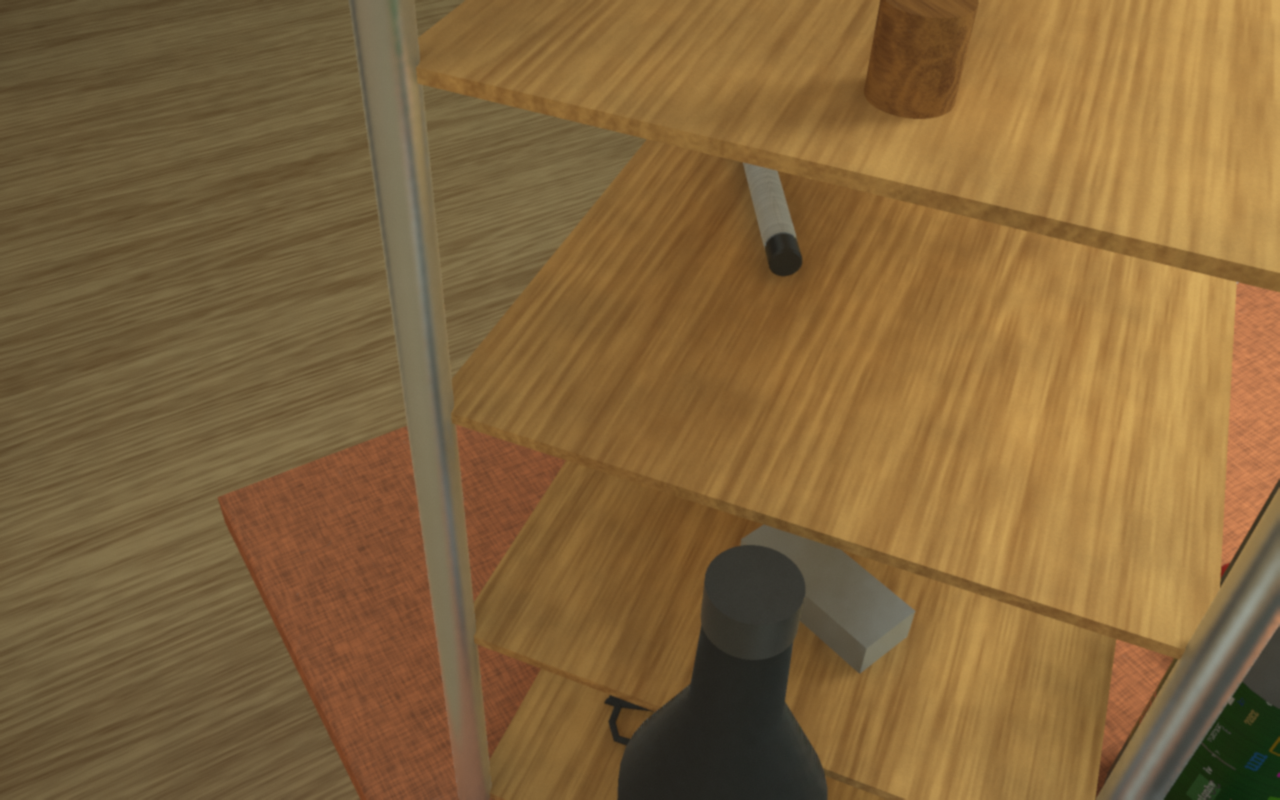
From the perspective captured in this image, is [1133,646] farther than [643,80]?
Yes

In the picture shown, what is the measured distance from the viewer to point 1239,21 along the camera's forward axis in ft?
1.246

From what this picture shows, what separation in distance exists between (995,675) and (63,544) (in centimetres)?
140.7

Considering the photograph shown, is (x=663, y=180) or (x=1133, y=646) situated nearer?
(x=663, y=180)

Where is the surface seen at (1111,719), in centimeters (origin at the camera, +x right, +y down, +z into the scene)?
(26.8, 18.2, 66.6)

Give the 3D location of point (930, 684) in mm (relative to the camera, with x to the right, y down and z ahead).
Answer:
(127, 124, 512)

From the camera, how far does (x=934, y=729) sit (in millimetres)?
495

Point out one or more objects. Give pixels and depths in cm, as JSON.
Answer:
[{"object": "block", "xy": [841, 599], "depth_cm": 52.1}, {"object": "cylinder", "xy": [919, 56], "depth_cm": 31.3}]

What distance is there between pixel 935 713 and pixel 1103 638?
9.4 cm

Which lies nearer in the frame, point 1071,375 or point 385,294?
point 1071,375

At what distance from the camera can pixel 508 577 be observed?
54.7 centimetres

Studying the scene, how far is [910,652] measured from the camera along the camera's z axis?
0.524 metres

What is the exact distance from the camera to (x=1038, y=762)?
19.11 inches

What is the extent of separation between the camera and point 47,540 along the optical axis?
1.575 metres

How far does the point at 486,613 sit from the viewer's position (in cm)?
53.1

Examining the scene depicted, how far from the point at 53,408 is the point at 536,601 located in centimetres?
148.4

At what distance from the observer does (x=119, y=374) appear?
1.823 meters

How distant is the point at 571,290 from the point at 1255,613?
0.905ft
